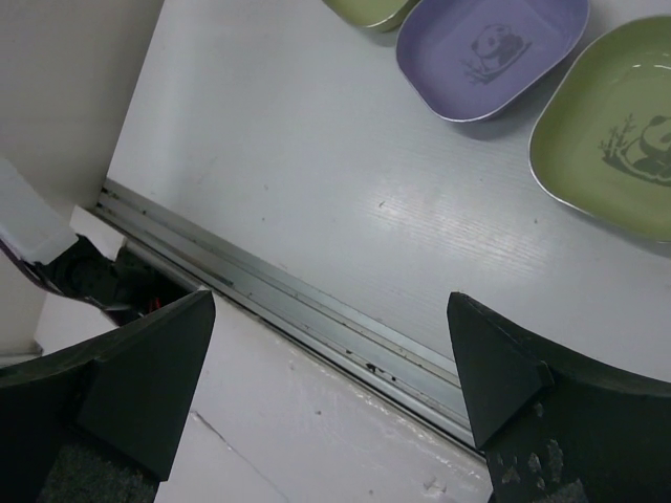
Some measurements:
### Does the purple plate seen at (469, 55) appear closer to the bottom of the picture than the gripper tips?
No.

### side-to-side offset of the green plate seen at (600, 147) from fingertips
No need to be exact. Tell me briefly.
Should be 20 cm to the right.

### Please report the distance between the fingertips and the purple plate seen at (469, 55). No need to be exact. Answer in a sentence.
The fingertips are 33 cm from the purple plate seen at (469, 55).

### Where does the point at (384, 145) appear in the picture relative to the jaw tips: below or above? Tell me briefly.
In the picture, the point at (384, 145) is above the jaw tips.

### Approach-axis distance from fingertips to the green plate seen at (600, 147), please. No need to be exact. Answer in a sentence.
I'd say 18 cm.

